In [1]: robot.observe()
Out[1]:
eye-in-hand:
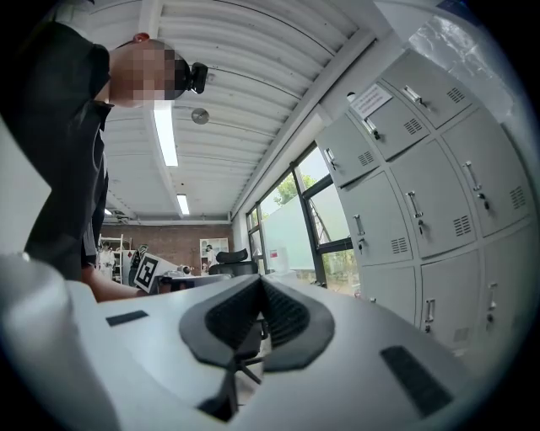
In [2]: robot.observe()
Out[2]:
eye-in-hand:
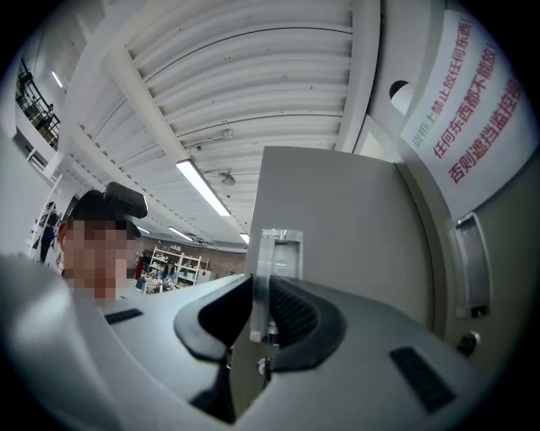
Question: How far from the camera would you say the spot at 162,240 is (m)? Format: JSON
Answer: {"value_m": 5.12}

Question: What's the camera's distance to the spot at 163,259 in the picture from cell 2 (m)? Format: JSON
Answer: {"value_m": 4.56}

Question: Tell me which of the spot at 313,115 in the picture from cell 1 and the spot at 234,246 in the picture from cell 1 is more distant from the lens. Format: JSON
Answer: {"value": "spot at 234,246 in the picture from cell 1"}

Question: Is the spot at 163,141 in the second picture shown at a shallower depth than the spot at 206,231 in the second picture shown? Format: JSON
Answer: {"value": true}

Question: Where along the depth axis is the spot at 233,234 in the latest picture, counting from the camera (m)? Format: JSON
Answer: {"value_m": 4.23}

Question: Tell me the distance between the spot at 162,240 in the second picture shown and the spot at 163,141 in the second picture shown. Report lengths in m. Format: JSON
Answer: {"value_m": 5.87}

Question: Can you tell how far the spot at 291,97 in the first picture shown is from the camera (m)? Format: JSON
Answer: {"value_m": 1.32}

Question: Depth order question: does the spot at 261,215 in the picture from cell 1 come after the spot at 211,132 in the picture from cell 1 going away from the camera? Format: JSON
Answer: {"value": true}

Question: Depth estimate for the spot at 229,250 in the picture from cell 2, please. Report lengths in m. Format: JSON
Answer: {"value_m": 5.01}

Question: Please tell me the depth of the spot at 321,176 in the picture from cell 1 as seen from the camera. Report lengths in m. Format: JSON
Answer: {"value_m": 1.71}

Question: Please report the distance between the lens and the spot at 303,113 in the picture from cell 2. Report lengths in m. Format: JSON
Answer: {"value_m": 0.97}

